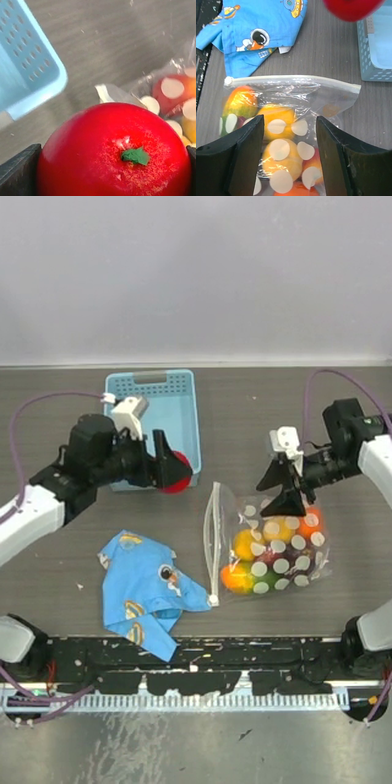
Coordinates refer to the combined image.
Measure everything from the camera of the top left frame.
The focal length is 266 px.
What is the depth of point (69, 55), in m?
0.336
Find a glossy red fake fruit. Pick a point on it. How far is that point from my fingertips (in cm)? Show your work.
Where the fingertips would meet: pixel (111, 152), depth: about 14.9 cm
Glossy red fake fruit: pixel (115, 178), depth: about 10.1 cm
Ahead = object depth - fingertip depth = 10.1 - 14.9 = -4.8 cm
Right of the fingertips: about 0.2 cm
Down from the fingertips: about 0.5 cm
Straight-line distance = sqrt(ahead^2 + right^2 + down^2) = sqrt((-4.8)^2 + 0.2^2 + 0.5^2) = 4.8 cm
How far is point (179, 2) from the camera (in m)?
0.462
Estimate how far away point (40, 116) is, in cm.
30.6
